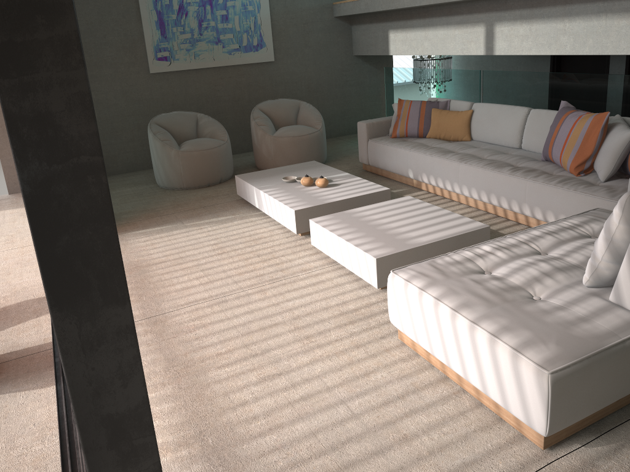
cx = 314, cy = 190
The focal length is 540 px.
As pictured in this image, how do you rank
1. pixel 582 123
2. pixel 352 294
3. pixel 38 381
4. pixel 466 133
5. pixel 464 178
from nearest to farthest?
pixel 38 381
pixel 352 294
pixel 582 123
pixel 464 178
pixel 466 133

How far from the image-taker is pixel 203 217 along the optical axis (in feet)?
16.6

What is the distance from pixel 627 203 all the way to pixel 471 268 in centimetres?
77

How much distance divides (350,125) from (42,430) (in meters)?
6.66

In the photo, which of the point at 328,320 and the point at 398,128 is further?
the point at 398,128

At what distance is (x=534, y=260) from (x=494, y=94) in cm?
425

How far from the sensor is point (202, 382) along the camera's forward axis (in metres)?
2.60

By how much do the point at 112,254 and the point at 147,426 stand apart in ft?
1.11

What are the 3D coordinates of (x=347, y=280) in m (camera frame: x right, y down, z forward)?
(0.21, 0.59, 3.55)

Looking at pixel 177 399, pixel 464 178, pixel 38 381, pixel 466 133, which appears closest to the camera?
pixel 177 399

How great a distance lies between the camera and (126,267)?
4.03 m

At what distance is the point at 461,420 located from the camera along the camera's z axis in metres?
2.22

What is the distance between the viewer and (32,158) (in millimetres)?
806

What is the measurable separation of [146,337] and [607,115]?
3438mm

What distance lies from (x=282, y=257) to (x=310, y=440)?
190cm

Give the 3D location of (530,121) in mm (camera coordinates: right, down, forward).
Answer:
(1936, -617, 4896)

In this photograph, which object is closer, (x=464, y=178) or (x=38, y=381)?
(x=38, y=381)

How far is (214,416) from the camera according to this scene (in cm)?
236

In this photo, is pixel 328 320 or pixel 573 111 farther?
pixel 573 111

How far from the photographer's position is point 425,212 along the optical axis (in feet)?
13.0

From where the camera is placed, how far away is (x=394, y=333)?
2.89 meters

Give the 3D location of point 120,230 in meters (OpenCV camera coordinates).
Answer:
(-1.74, 0.36, 4.86)

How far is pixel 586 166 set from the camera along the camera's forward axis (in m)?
4.02
